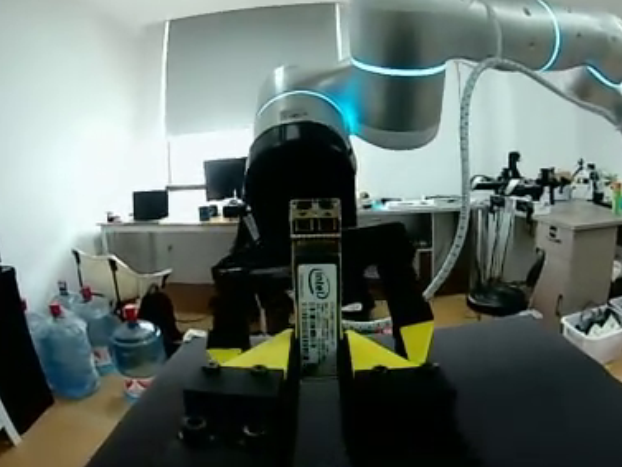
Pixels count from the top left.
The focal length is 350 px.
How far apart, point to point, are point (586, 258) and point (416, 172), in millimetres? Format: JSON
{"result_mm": 1649}

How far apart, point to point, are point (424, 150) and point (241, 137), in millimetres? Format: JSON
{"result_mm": 1590}

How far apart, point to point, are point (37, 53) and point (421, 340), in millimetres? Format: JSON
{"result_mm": 2594}

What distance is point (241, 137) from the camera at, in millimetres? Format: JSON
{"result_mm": 2886}

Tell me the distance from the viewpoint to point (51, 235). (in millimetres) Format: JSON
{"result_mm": 1852}

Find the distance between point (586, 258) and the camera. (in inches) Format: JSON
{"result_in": 57.8}

